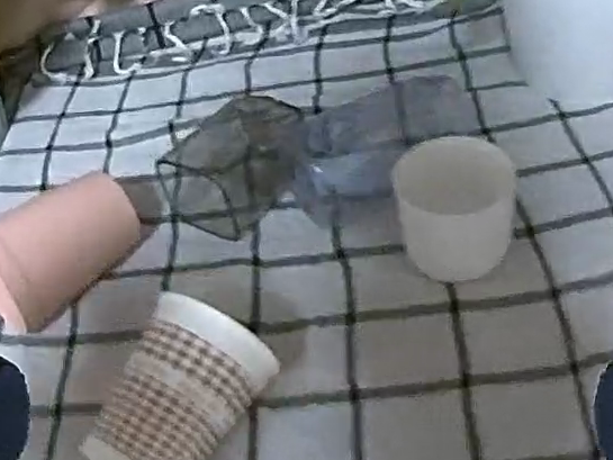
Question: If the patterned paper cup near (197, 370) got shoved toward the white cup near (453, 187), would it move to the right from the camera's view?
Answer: yes

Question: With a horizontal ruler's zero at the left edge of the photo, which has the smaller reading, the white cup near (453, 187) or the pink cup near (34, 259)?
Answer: the pink cup

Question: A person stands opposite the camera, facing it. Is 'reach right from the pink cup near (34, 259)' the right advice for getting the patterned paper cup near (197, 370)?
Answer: no

